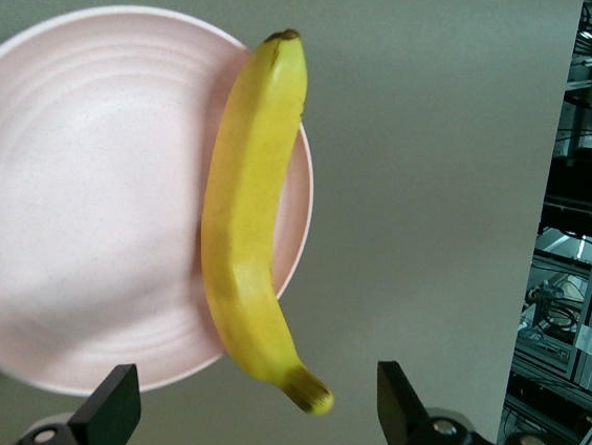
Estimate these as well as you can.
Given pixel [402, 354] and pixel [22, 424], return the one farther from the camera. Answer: Pixel [402, 354].
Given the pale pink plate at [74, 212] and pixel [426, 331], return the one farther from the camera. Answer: Pixel [426, 331].
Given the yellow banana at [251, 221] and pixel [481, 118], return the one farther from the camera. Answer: Pixel [481, 118].
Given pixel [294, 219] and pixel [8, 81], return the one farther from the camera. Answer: Pixel [294, 219].
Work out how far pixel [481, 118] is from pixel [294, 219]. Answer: ~26.2cm.
